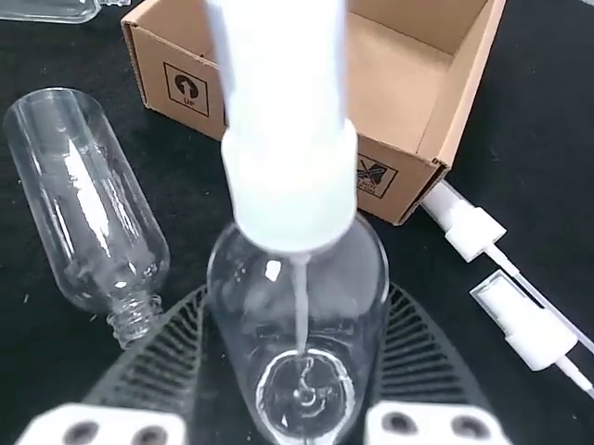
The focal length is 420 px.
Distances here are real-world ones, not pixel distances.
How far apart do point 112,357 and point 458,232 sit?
0.163 metres

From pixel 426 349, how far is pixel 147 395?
61 millimetres

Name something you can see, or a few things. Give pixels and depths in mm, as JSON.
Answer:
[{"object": "bottle", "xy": [277, 287], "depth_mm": 98}]

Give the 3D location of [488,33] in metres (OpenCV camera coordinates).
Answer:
(0.097, -0.090, 0.208)

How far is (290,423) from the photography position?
11.0 cm

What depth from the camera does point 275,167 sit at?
74 millimetres

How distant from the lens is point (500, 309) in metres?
0.191

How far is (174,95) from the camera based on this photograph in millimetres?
207

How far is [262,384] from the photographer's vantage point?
11.0cm

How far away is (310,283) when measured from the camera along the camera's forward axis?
0.321 feet

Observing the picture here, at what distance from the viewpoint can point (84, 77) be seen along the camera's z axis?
22.3 cm

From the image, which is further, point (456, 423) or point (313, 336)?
point (313, 336)

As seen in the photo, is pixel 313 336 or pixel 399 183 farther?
pixel 399 183

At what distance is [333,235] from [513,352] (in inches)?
5.79

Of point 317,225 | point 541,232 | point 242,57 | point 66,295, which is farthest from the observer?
point 541,232

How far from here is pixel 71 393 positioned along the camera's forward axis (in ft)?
0.526

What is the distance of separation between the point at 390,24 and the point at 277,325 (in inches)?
9.54

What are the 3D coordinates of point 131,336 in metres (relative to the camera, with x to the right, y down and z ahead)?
(-0.058, 0.043, 0.153)
